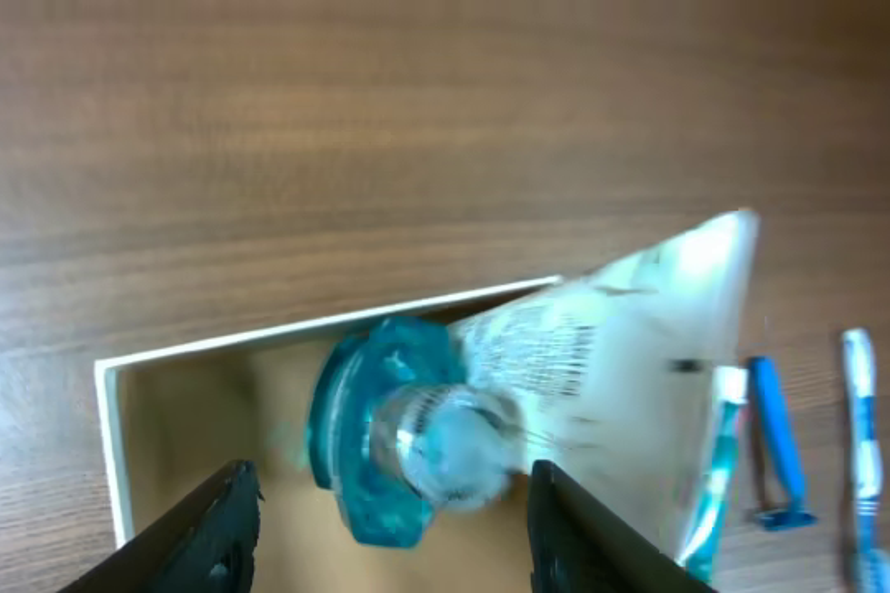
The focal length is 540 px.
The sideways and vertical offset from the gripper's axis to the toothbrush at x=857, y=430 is 13.0 inches to the right and 7.1 inches down.
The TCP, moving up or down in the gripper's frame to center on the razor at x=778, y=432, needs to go 6.4 inches down.
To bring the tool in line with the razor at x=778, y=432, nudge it right.
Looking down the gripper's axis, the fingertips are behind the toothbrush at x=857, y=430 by 9.0 inches.
